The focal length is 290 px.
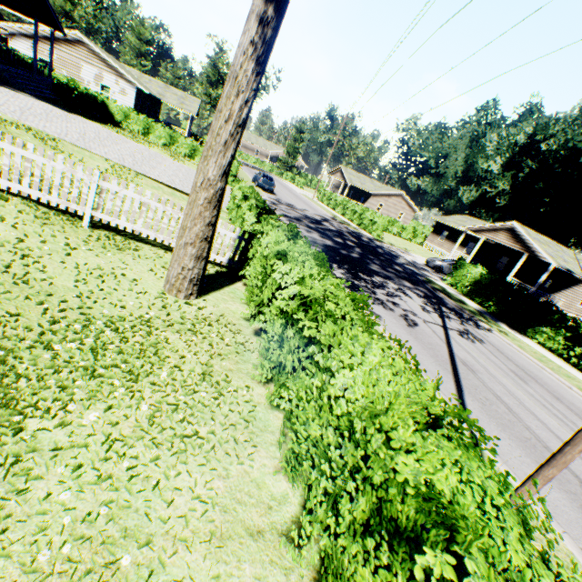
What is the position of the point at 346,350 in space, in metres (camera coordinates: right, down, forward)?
(0.65, 0.71, 3.45)

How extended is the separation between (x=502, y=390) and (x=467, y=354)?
72.7 inches

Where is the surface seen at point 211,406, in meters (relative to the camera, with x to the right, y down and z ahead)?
(-1.18, 1.72, 4.32)

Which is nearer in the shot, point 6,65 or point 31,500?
point 31,500

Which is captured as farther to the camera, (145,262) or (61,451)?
(145,262)

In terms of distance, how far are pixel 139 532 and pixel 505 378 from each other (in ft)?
37.0

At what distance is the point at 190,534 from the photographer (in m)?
2.93

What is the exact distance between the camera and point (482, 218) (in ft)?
168

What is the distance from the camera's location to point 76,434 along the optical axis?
10.8 ft

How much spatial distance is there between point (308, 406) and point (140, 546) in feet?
6.78

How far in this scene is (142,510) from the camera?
2.95m

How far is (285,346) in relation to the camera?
15.5 feet

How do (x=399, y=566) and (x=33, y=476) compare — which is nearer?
(x=399, y=566)

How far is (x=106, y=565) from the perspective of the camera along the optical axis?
2480 mm

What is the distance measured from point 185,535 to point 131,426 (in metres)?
1.44

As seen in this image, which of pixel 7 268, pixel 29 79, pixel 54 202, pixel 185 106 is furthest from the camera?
pixel 185 106

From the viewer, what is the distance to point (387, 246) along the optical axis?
29562 mm

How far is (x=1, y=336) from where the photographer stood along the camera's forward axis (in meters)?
3.93

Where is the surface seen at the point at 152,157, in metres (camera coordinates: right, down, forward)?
(-9.28, -8.91, 19.47)

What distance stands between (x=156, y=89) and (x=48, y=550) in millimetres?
49868

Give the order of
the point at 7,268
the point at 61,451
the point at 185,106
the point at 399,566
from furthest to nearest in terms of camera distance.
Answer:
the point at 185,106, the point at 7,268, the point at 61,451, the point at 399,566

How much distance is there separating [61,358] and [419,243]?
162 feet

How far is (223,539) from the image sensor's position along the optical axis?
299 centimetres
